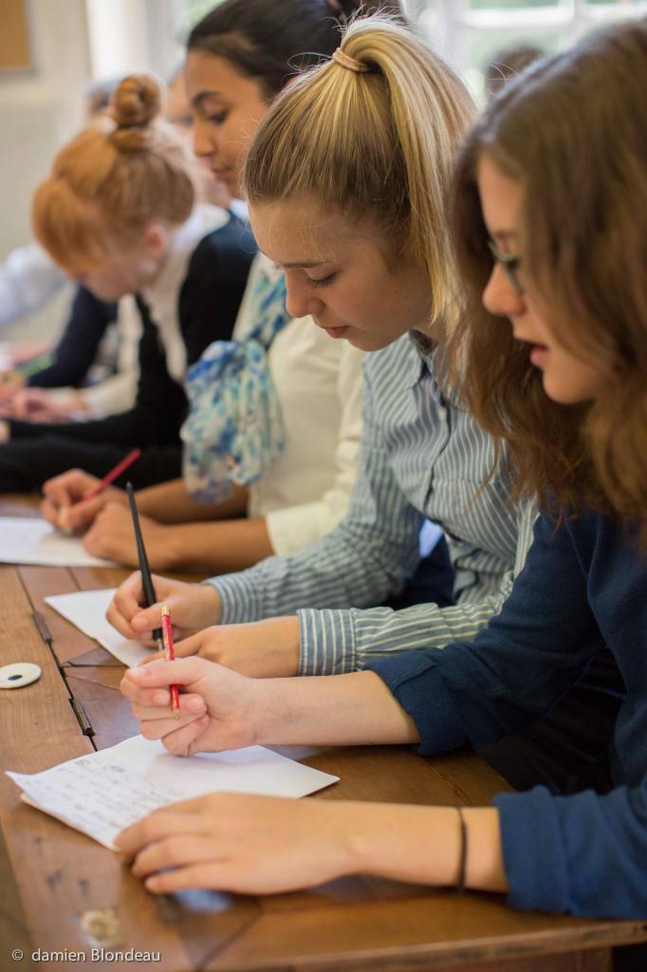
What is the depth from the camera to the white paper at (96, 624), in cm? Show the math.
Edges: (48, 597), (136, 667)
Real span parallel to the image plane: about 13.7 cm
Span in pixels = sqrt((136 - 48)^2 + (667 - 597)^2) = 112 px
Focal length: about 1050 px
Depth = focal length * real span / span in pixels = 1050 * 13.7 / 112 = 128.4 cm
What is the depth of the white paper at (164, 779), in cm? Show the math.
Edges: (9, 773), (337, 781)
Real span parallel to the image plane: about 27.2 cm
Span in pixels = sqrt((337 - 9)^2 + (781 - 773)^2) = 328 px
Depth = focal length * real span / span in pixels = 1050 * 27.2 / 328 = 87.1 cm
